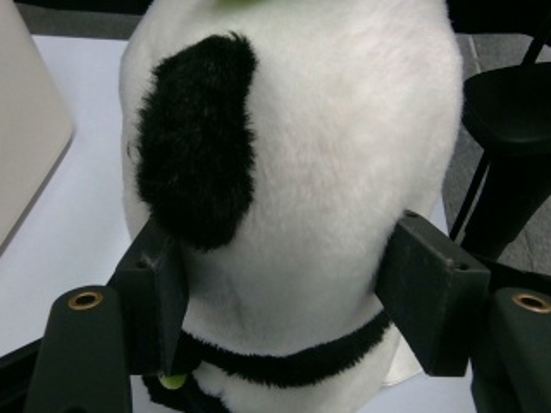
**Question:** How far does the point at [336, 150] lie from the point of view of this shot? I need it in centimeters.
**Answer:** The depth is 8.2 centimeters.

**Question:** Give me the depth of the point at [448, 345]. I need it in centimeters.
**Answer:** It's 7.2 centimeters away.

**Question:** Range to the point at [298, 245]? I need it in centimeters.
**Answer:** About 8.5 centimeters.

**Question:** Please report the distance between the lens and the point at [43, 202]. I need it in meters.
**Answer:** Roughly 0.297 meters from the viewpoint.

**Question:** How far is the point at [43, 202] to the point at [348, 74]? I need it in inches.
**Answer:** roughly 11.8 inches

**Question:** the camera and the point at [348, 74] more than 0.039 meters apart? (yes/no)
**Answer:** Yes.

